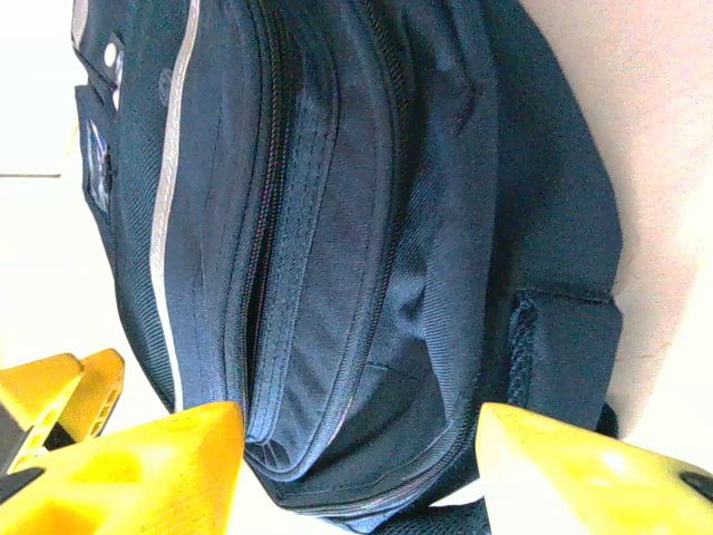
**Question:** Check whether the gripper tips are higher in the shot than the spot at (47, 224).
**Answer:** No.

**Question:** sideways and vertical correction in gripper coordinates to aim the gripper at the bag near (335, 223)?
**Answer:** It's 0.008m to the left and 0.023m up in the gripper's frame.

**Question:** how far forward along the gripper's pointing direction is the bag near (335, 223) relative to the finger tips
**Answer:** Close to 0.059m.

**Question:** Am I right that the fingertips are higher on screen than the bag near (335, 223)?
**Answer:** No.

